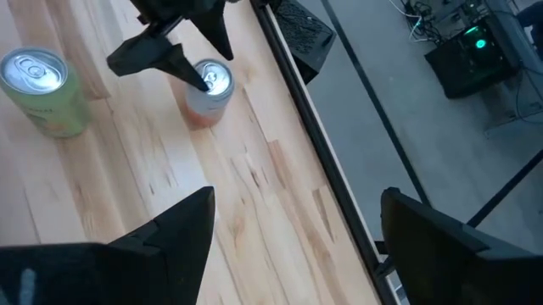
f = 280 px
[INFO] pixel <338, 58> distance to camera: 1.90 meters
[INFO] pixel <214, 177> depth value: 0.45 meters
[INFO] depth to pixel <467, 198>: 2.09 meters
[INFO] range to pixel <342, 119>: 1.74 meters
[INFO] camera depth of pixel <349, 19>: 2.08 meters
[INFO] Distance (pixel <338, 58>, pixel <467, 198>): 1.47 meters
